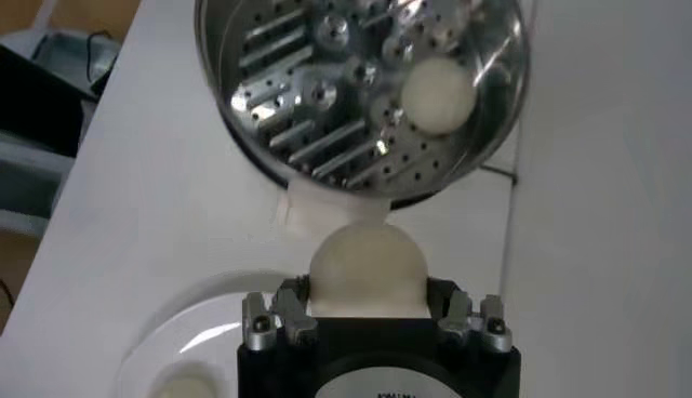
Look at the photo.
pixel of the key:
No key visible
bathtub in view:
No
